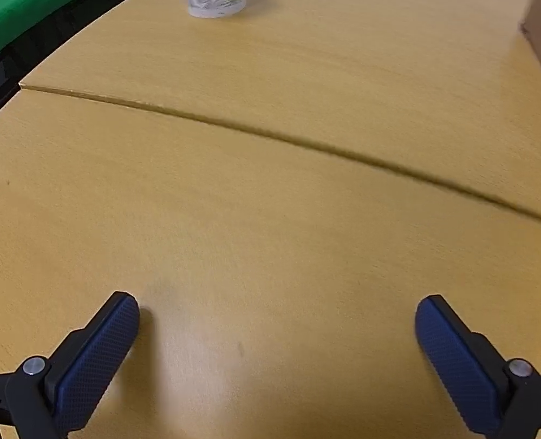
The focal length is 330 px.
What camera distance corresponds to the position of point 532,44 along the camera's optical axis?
0.233 metres

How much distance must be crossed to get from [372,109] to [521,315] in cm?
13.0

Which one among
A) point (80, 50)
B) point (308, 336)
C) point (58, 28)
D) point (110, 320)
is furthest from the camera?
point (58, 28)

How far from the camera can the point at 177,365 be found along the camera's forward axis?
106 millimetres

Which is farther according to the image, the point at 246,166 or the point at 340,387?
the point at 246,166

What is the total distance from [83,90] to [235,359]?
0.642 feet

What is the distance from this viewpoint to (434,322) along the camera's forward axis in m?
0.095

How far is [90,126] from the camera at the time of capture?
17.1cm

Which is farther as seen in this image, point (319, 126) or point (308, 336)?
point (319, 126)

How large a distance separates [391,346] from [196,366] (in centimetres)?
6.9

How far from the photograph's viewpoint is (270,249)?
0.129 m

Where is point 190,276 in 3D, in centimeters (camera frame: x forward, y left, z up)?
(12.4, 3.1, -2.2)

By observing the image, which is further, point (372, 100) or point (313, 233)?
point (372, 100)

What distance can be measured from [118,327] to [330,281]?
0.250 feet

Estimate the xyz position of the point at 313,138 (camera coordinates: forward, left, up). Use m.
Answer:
(0.159, -0.021, 0.040)

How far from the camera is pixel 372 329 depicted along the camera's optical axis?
0.111 meters

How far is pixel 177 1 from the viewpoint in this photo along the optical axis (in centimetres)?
25.9

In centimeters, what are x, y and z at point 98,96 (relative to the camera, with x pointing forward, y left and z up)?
(18.5, 11.2, 7.8)

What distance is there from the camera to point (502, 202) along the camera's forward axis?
137 mm

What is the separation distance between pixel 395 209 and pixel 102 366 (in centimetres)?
12.6

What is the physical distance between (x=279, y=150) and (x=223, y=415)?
11.7cm

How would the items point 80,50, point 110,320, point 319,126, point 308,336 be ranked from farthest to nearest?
point 80,50, point 319,126, point 308,336, point 110,320

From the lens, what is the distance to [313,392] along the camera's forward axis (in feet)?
0.329
